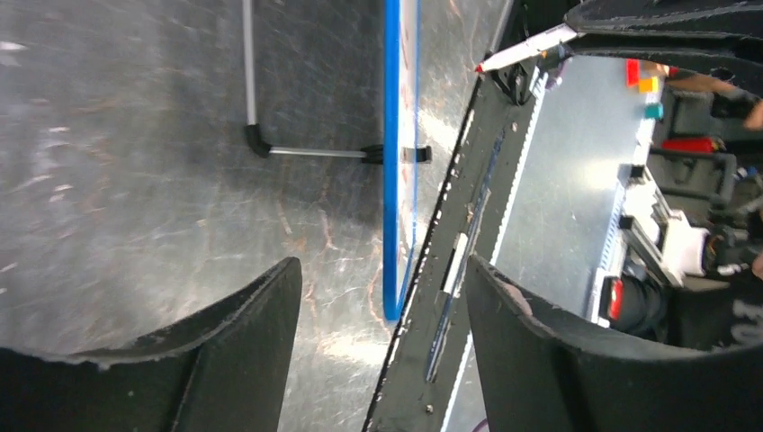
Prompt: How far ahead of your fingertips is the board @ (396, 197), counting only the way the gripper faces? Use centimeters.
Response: It's 2.3 cm.

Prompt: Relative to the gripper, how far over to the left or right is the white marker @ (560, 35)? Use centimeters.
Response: Best guess: 10.0 cm to the right.

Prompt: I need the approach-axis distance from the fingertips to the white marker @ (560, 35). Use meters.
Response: Around 0.135 m to go.

